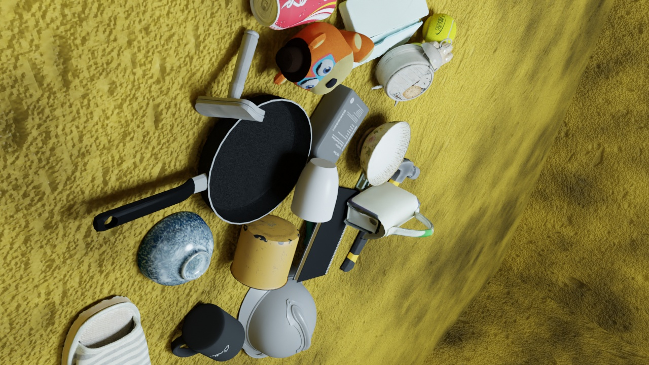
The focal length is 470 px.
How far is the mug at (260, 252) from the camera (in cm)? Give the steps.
Edges: (275, 215), (255, 288)
Real size ≈ 13.0 cm
Size in the image = sqrt((275 - 255)^2 + (288 - 215)^2) = 76 px
Depth = focal length * real size / size in the image = 470 * 13.0 / 76 = 80.4 cm
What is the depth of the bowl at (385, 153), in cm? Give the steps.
Edges: (397, 121), (372, 185)
Real size ≈ 14.2 cm
Size in the image = sqrt((397 - 372)^2 + (185 - 121)^2) = 69 px
Depth = focal length * real size / size in the image = 470 * 14.2 / 69 = 96.7 cm
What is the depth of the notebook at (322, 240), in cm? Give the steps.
Edges: (346, 187), (306, 280)
Real size ≈ 21.3 cm
Size in the image = sqrt((346 - 306)^2 + (280 - 187)^2) = 101 px
Depth = focal length * real size / size in the image = 470 * 21.3 / 101 = 99.1 cm
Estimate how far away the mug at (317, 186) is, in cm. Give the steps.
Edges: (323, 159), (310, 221)
Real size ≈ 10.8 cm
Size in the image = sqrt((323 - 310)^2 + (221 - 159)^2) = 63 px
Depth = focal length * real size / size in the image = 470 * 10.8 / 63 = 80.6 cm
